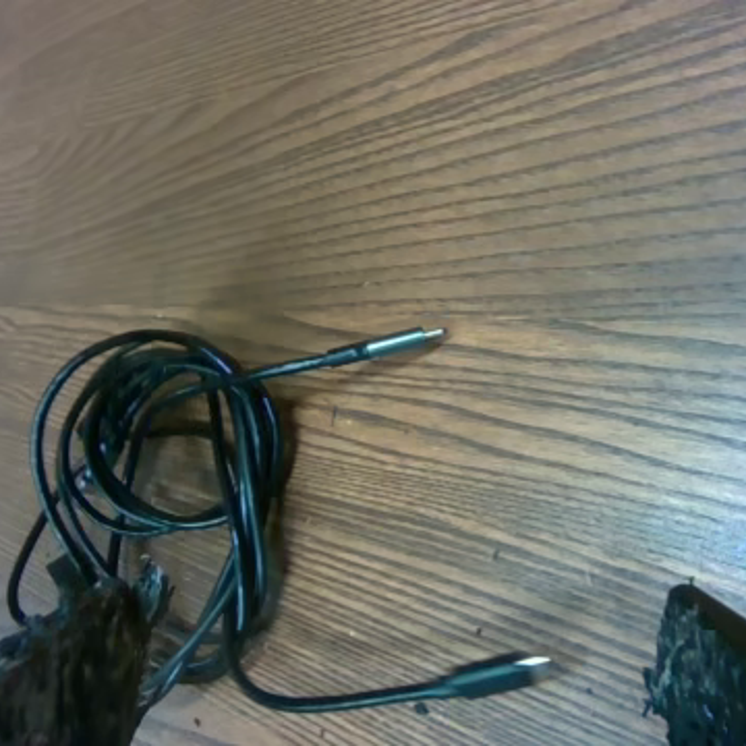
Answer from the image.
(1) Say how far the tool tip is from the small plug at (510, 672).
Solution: 12.6 centimetres
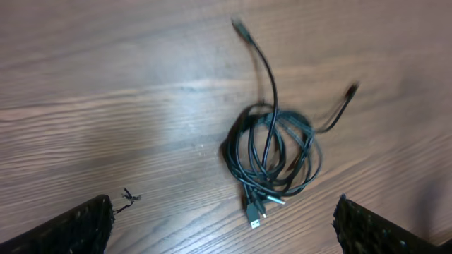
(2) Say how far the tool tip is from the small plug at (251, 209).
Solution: 22.8 centimetres
